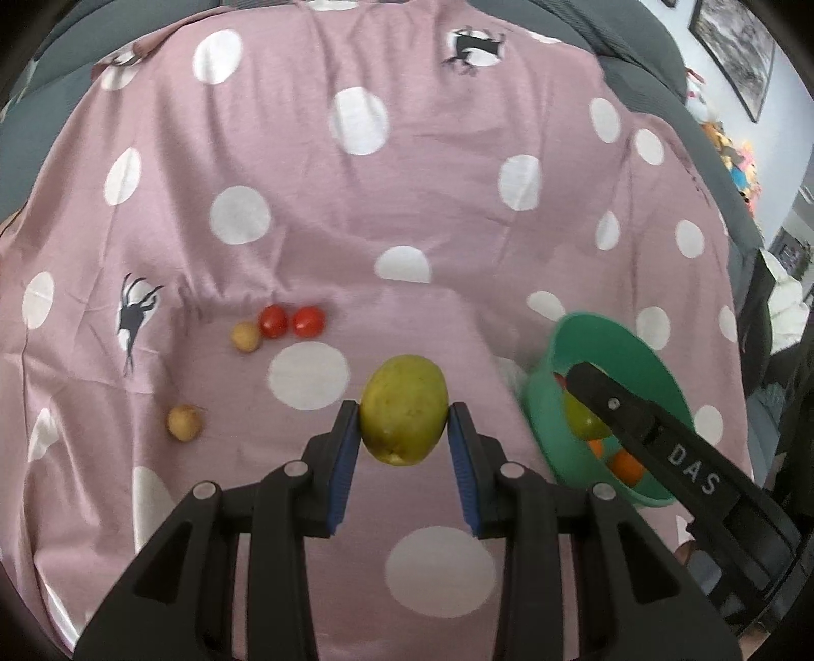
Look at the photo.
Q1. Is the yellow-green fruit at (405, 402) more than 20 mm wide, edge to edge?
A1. yes

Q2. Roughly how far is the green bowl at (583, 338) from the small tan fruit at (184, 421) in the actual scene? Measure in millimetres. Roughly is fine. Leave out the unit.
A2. 364

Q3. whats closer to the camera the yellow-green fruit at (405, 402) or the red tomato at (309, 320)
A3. yellow-green fruit

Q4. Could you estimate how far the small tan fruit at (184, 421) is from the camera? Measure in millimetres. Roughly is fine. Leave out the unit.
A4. 170

